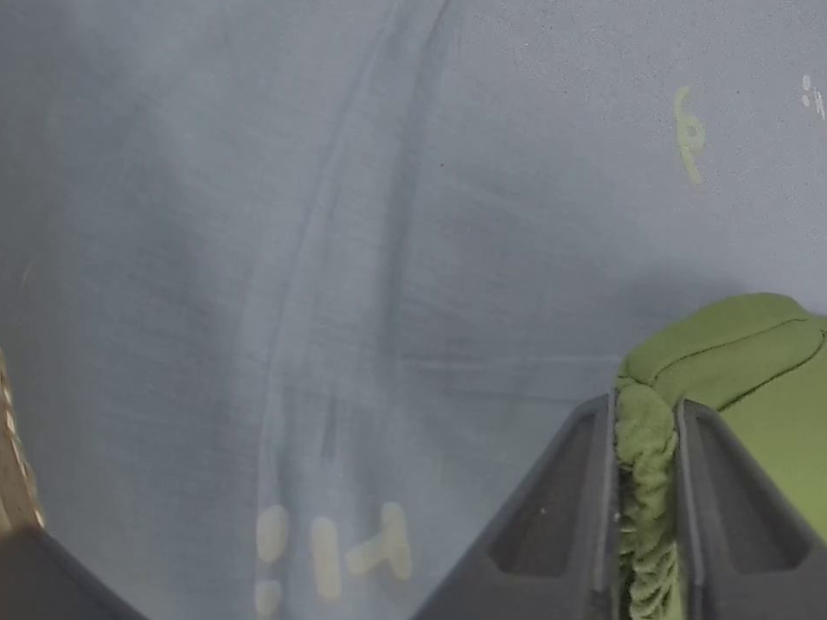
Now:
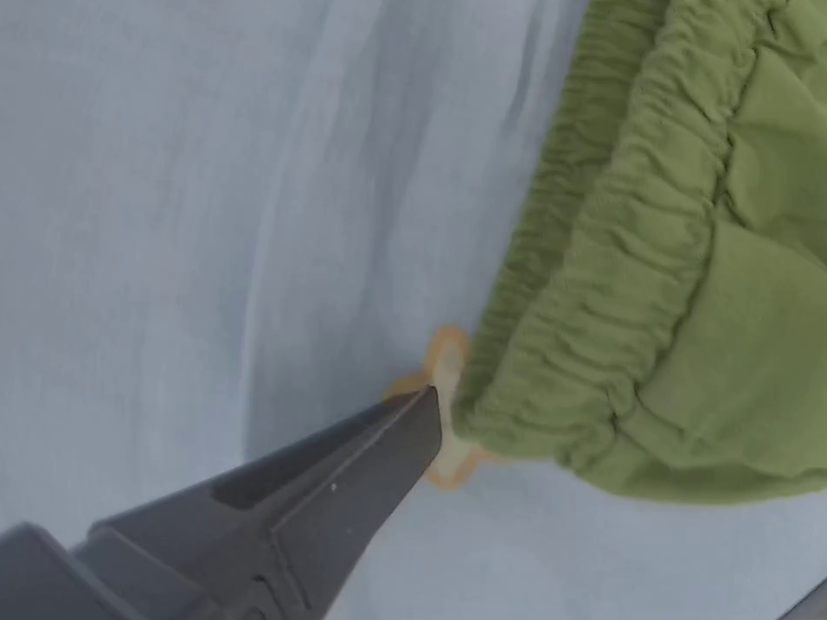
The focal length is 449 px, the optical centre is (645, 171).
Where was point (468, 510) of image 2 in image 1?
out of view
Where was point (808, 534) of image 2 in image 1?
out of view
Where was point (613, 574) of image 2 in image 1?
out of view
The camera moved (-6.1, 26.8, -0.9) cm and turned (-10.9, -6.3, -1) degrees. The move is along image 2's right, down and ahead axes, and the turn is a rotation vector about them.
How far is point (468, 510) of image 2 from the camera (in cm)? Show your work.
Match in image 1: out of view, so can't triangulate
Estimated depth ≈ 8.3 cm
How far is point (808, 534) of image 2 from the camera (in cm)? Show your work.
Match in image 1: out of view, so can't triangulate
Estimated depth ≈ 17.6 cm
